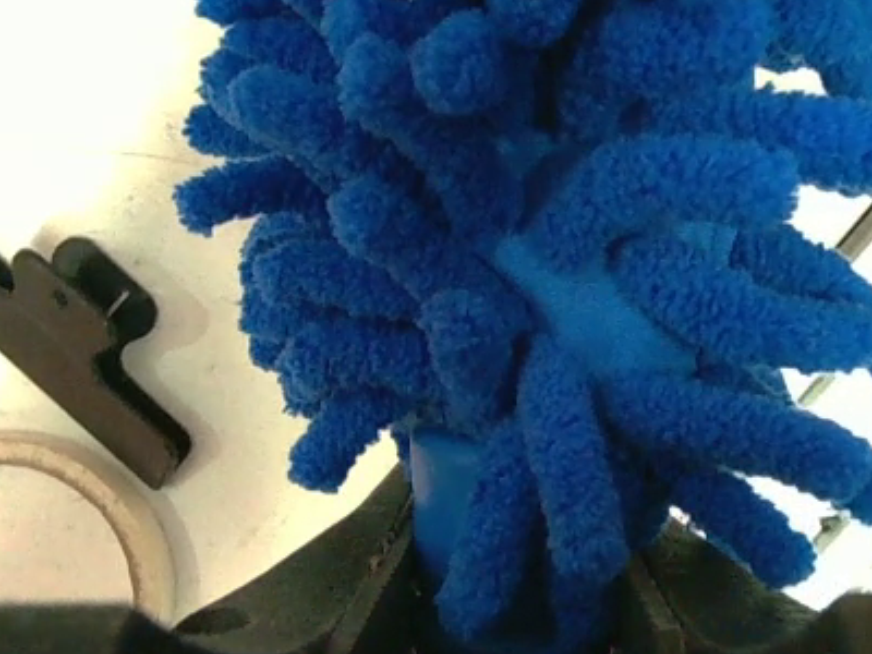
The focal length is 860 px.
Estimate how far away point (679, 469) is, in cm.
9.9
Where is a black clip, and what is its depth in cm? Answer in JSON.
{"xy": [64, 317], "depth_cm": 23.5}
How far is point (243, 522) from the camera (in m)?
0.26
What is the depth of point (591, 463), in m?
0.09
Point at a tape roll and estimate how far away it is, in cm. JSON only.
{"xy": [49, 456], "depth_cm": 25.1}
